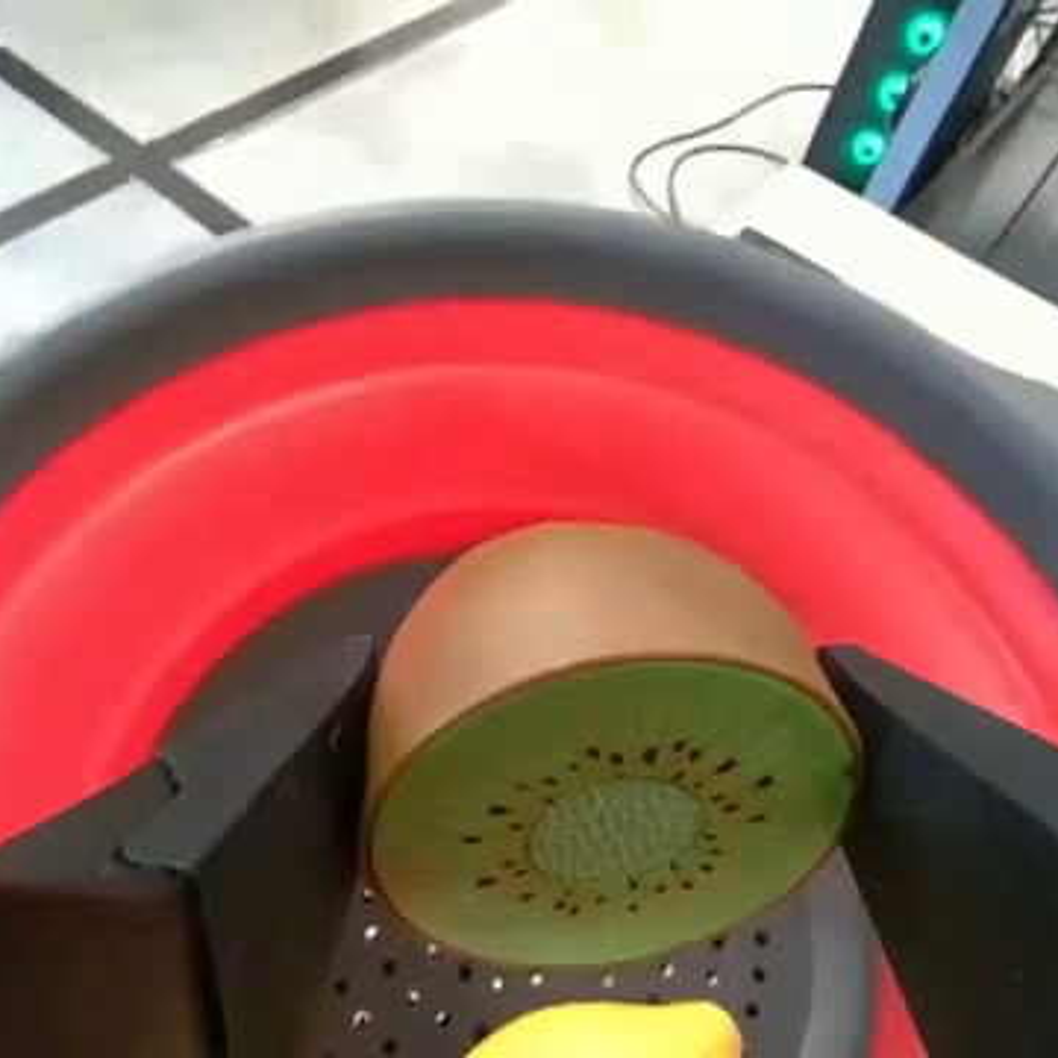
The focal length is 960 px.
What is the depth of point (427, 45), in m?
2.17
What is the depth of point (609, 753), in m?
0.08
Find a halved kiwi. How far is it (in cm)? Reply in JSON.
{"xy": [612, 759], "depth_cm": 8.3}
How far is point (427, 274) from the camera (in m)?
0.17
